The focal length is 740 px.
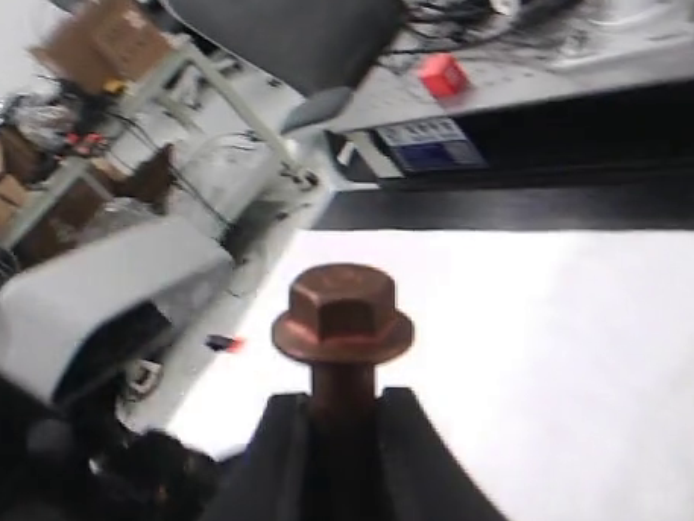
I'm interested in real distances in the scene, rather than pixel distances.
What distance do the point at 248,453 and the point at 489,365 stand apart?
0.407m

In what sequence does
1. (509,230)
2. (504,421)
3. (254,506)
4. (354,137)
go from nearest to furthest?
(254,506) → (504,421) → (509,230) → (354,137)

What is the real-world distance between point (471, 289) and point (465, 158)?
164 millimetres

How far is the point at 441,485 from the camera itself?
0.290 ft

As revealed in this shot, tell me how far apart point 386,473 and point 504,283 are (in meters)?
0.438

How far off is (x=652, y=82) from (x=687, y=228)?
0.121 m

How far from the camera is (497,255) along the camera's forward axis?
0.539 meters

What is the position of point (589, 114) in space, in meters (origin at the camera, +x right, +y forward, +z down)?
(0.187, 0.573, -0.113)

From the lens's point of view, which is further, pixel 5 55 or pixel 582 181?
pixel 5 55

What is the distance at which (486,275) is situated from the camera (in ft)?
1.751

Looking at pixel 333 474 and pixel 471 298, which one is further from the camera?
pixel 471 298

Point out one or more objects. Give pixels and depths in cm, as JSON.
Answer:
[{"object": "copper bolt", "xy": [342, 324], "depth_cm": 9.8}]

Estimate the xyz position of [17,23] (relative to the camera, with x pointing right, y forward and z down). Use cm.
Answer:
(-163.1, 361.8, -117.2)

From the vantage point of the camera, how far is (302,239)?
2.288 feet

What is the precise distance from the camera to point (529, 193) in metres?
0.559

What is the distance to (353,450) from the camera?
103mm

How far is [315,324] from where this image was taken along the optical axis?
9.8 cm

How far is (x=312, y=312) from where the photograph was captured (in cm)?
9.8
